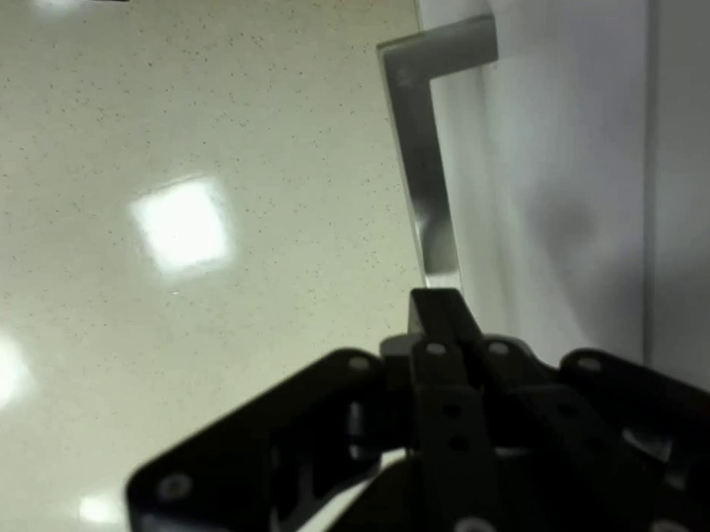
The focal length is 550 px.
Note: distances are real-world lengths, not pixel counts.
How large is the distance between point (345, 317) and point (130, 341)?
0.395 meters

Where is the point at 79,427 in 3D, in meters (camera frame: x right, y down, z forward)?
(-0.543, 0.319, 1.069)

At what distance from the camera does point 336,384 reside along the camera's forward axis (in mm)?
113

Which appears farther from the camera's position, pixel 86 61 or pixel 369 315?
pixel 369 315

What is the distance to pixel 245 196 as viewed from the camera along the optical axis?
88.9 cm

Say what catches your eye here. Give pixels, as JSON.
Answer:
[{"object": "handle", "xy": [420, 158]}]

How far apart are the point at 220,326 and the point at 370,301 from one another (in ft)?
0.912

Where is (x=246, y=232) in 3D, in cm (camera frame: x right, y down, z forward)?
(-18.2, -5.7, 91.9)

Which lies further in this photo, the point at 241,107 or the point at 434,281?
the point at 241,107

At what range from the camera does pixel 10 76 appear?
0.760m

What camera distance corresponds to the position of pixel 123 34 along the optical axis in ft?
2.475

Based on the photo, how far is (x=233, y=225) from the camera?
0.910 m

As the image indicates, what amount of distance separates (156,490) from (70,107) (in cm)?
84.6

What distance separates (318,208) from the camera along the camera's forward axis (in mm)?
916

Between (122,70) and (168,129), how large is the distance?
3.97 inches

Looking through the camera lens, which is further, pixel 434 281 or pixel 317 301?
pixel 317 301

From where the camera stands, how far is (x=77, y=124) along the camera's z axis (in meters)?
0.803

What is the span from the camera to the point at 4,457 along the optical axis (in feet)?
3.541
